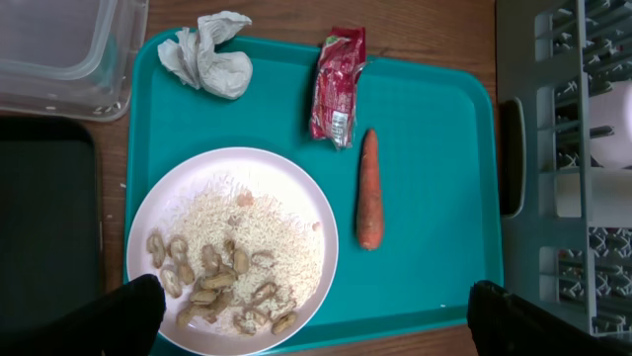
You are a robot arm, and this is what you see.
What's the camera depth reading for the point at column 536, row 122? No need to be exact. 39 centimeters.
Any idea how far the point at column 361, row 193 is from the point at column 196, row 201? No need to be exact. 17 centimeters.
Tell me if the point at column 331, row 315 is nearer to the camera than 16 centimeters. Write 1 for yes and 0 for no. 0
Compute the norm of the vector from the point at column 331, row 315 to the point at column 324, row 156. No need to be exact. 17 centimeters.
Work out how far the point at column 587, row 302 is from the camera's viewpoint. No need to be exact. 32 centimeters.
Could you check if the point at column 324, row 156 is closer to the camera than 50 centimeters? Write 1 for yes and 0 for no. 1
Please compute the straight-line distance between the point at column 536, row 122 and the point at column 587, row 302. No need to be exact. 20 centimeters.
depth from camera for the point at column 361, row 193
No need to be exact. 34 centimeters.
